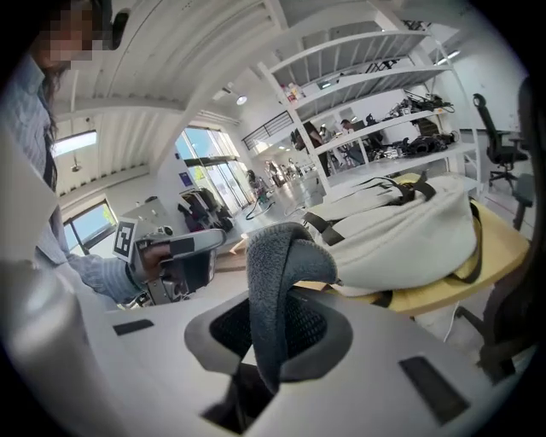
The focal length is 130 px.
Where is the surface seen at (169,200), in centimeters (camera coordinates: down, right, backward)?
(-53.9, -252.3, -266.1)

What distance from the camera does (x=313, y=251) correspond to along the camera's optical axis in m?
0.09

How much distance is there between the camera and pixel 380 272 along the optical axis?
143 millimetres

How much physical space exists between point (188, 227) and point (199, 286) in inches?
131.58

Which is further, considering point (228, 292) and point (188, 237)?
point (228, 292)

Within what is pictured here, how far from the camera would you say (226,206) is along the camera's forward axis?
15.690 feet

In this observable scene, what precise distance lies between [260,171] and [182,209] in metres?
4.38

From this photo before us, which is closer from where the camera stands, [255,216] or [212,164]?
[255,216]

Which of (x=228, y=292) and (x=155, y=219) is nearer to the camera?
(x=228, y=292)

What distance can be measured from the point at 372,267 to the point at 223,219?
3721mm

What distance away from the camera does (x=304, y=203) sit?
2363 mm

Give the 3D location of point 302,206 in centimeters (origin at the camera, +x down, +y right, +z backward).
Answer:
(-26.5, 53.6, -223.0)

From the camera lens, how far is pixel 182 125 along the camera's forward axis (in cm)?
169.9

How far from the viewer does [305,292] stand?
0.08 metres

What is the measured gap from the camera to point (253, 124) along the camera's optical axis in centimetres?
576.2

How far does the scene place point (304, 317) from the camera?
0.07 metres

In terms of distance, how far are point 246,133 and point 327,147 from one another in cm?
690.3

